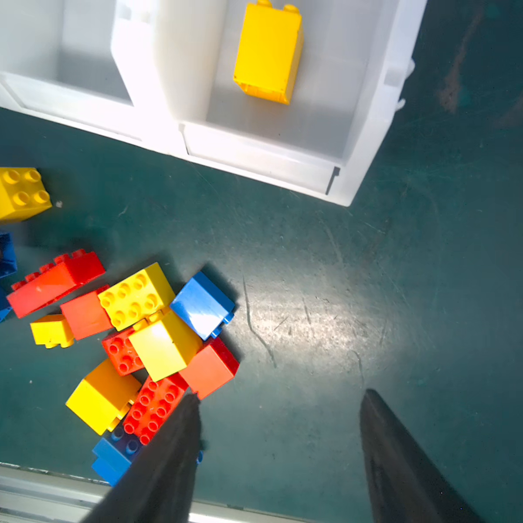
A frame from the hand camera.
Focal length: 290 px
Suppose the image is rotated 180 degrees. Which of the blue lego seen at (200, 303) or the yellow brick seen at (6, 197) would end up nearer the bottom edge?
the yellow brick
Compared with panning left, does panning the camera right carry more or less chance of the yellow brick seen at (6, 197) blocking the middle of the view?
less
Scanning the photo from the right edge inward, does the blue lego seen at (200, 303) show up earlier than the yellow brick seen at (6, 197)?
yes
